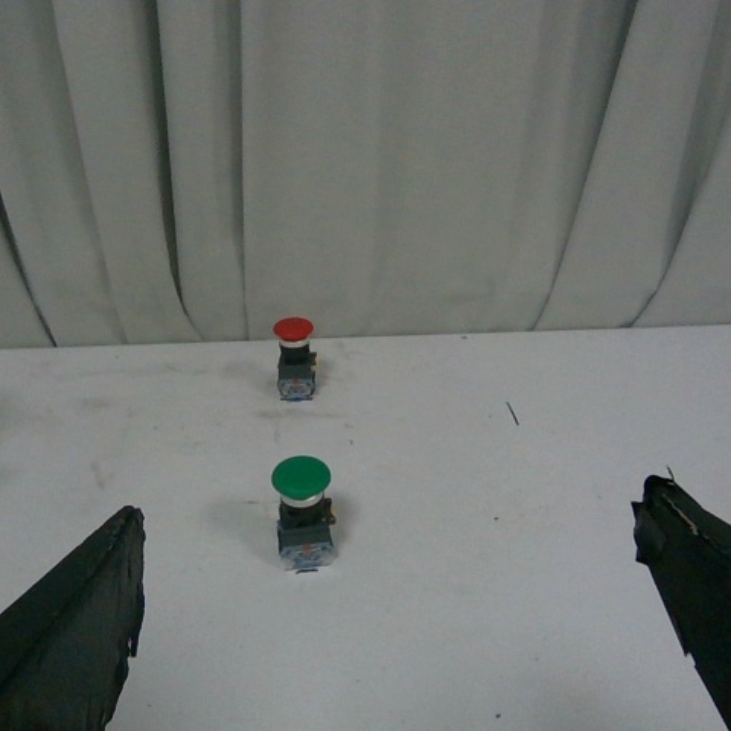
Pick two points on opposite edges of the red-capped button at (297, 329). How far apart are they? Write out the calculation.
Actual size ≈ 3.7 cm
Edges: (273, 329), (312, 329)
Size in pixels = 312 - 273 = 39 px
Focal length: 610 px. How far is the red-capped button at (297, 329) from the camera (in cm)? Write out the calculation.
Distance = focal length × actual size / size in pixels = 610 × 3.7 / 39 = 57.9 cm
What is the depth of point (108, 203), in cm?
59.2
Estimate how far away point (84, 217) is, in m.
0.610
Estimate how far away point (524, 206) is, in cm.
61.9
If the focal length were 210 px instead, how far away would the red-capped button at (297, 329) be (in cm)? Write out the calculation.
Distance = focal length × actual size / size in pixels = 210 × 3.7 / 39 = 19.9 cm
